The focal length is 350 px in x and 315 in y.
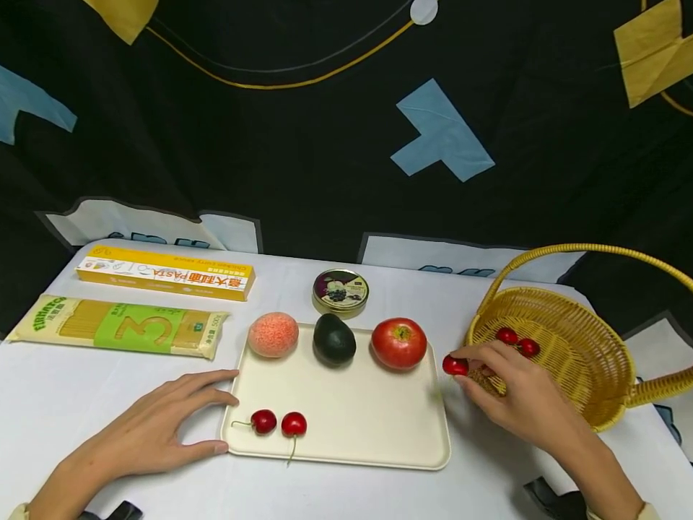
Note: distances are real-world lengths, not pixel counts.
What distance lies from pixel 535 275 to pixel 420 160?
412 mm

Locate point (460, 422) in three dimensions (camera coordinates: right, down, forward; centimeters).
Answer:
(16.1, 25.7, 50.5)

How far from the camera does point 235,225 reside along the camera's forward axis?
65.5 cm

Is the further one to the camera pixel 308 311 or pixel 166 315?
pixel 308 311

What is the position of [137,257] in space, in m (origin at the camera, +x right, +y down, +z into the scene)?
(-0.362, -0.005, 0.594)

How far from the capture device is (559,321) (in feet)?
2.12

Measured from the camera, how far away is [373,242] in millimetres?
661

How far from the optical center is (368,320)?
632mm

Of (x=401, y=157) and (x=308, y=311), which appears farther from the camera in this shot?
(x=308, y=311)

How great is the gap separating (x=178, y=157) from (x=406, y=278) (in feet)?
1.53

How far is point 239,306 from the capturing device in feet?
1.93

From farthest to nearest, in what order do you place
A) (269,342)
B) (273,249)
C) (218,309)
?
(273,249) > (218,309) > (269,342)

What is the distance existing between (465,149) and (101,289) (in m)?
0.60

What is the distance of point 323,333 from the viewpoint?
525 mm

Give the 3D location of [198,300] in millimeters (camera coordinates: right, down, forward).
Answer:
(-245, 75, 570)

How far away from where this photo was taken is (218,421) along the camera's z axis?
1.500 feet

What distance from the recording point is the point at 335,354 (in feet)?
1.70

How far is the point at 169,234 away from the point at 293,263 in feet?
0.80

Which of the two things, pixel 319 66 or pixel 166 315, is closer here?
pixel 319 66

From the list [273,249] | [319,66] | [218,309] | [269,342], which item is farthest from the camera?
[273,249]

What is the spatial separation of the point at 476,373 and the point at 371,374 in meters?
0.15

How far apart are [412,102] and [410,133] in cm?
4.8

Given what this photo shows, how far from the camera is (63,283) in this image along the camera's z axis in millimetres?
560
